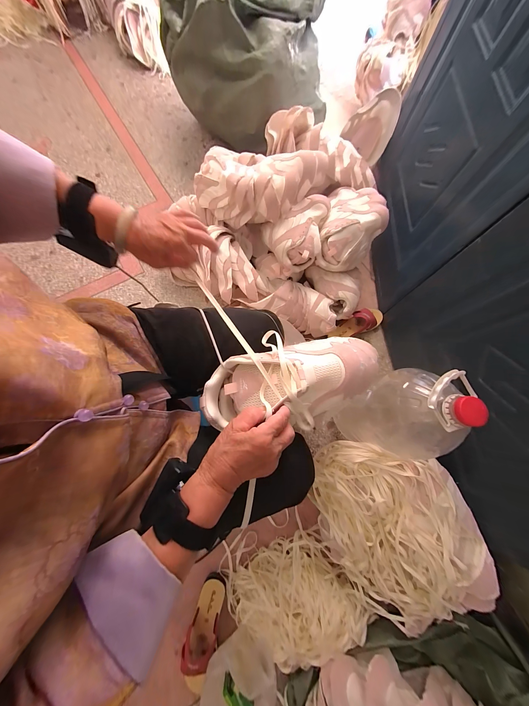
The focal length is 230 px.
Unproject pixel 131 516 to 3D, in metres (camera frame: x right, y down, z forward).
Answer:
(-0.160, 0.198, 0.279)

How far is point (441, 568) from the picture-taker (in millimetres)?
478

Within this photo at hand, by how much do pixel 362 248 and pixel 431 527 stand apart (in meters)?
0.739

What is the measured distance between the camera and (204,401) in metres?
0.342

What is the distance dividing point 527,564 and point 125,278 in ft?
4.350

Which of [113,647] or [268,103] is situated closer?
[113,647]

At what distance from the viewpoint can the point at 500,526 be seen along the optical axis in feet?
1.605

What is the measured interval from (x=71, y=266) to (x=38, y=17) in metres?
1.482

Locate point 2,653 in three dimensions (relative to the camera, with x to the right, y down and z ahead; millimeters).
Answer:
(-141, 161, 124)

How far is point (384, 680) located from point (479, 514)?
0.398 metres

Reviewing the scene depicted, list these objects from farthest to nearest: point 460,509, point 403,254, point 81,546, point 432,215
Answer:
point 403,254, point 432,215, point 460,509, point 81,546

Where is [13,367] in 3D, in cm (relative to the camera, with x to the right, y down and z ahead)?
(-16.4, 1.0, 15.0)

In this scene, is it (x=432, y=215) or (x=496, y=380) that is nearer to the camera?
(x=496, y=380)

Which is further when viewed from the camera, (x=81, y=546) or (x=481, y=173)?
(x=481, y=173)

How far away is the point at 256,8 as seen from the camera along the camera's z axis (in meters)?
0.678

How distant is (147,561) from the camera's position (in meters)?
0.210

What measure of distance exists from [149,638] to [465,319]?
734 mm

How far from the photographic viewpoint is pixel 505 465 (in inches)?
18.53

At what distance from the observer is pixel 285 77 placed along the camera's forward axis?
0.756 meters

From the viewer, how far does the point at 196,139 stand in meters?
1.097

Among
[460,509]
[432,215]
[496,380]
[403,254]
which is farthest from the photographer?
[403,254]

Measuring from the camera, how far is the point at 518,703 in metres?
0.501

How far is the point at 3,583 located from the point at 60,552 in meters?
0.029
